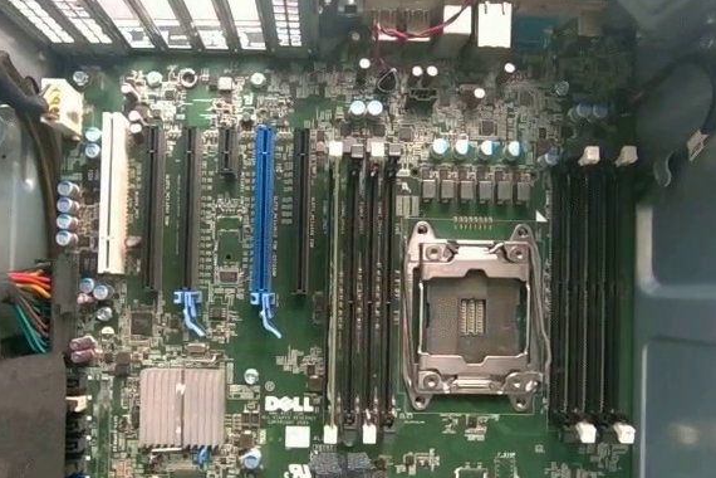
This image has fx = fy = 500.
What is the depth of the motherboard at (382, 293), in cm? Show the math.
True span ~ 26.9 cm
Endpoints: (79, 293), (570, 294)
Span in pixels = sqrt((570 - 79)**2 + (294 - 293)**2) = 491 px
Distance = focal length * true span / span in pixels = 500 * 26.9 / 491 = 27.4 cm
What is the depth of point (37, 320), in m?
0.24
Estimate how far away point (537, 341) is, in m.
0.27
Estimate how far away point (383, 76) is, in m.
0.26
